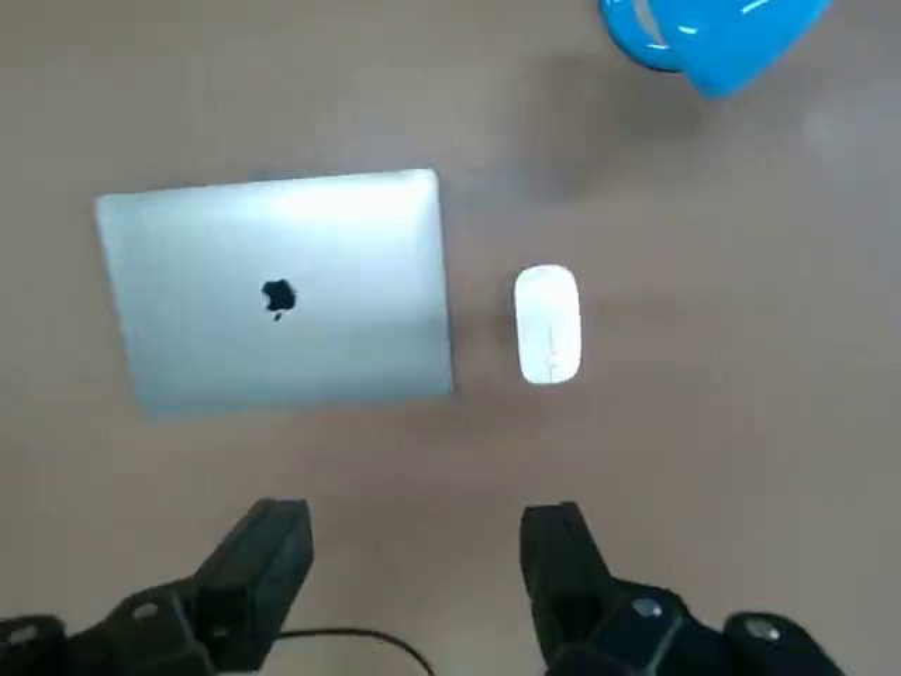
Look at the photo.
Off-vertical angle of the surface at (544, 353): 86°
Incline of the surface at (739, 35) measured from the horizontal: 29°
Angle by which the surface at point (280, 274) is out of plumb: 90°
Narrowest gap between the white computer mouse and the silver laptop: 6.1 centimeters
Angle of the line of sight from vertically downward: 11°
